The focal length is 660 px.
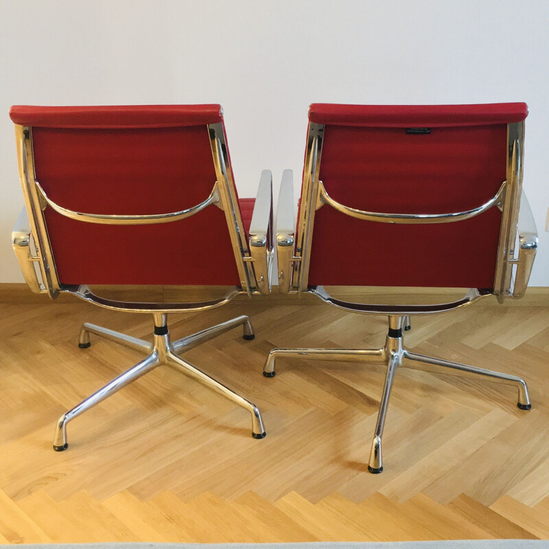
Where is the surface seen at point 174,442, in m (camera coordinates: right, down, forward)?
(-0.28, 0.48, 1.86)

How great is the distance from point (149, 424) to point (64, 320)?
2.74ft

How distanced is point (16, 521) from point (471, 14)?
6.88ft

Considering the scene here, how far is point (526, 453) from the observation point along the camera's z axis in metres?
1.79

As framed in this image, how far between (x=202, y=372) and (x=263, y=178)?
0.62 m

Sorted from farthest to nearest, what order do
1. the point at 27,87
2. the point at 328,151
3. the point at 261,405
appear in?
the point at 27,87, the point at 261,405, the point at 328,151

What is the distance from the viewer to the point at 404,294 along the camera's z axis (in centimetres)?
271

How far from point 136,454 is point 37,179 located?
780 mm

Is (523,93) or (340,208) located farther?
(523,93)

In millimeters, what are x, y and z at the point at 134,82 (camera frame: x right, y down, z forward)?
(-507, -697, 2395)

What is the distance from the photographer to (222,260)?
66.9 inches

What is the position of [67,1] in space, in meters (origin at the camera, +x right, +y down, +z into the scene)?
(-0.72, -0.95, 2.30)

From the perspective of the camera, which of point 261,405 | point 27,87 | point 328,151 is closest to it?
point 328,151

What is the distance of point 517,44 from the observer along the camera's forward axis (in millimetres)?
2312

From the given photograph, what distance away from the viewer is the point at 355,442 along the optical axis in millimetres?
1852

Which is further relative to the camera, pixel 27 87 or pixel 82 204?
pixel 27 87

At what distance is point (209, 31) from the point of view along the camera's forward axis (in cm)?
234

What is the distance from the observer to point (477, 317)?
2580 mm

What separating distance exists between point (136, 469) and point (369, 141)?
3.40 ft

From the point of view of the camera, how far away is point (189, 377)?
209cm

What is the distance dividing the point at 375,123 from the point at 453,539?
953 mm

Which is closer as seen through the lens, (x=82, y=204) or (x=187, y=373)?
(x=82, y=204)

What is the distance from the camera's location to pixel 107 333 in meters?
2.25
